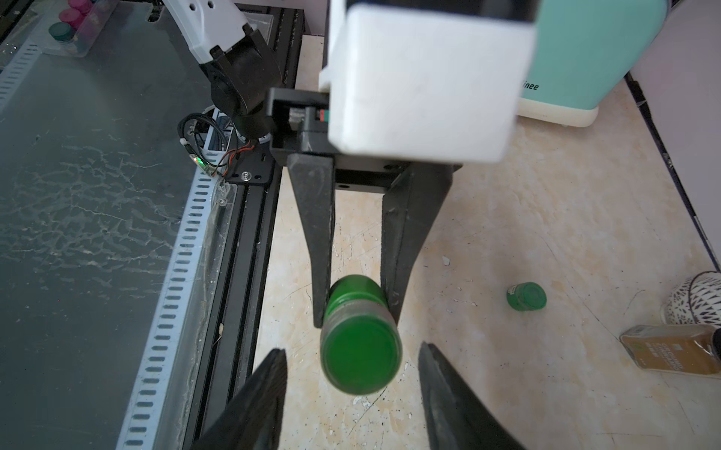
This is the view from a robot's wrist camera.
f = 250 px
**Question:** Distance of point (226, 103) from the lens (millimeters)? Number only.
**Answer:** 327

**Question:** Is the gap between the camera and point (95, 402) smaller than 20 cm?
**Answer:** No

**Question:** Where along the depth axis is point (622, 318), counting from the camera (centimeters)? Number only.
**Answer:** 36.4

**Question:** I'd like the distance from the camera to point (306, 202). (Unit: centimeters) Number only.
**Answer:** 11.1

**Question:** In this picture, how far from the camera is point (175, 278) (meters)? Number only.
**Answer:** 0.343

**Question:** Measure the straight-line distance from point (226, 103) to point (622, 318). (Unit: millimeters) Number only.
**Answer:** 618

